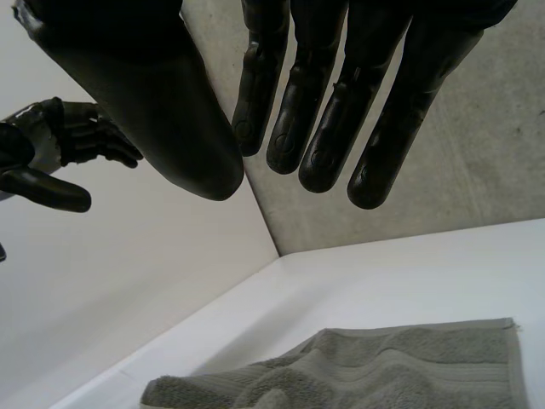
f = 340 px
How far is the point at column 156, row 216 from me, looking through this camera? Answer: 80.6 centimeters
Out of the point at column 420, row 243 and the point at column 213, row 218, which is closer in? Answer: The point at column 420, row 243
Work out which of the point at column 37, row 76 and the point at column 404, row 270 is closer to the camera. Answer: The point at column 404, row 270
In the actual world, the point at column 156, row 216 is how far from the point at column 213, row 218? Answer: 16.0 centimeters
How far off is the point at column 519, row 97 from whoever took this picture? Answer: 52.3 centimeters
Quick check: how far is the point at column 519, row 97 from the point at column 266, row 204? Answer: 66.2 centimeters
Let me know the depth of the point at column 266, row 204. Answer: 102.0 centimeters
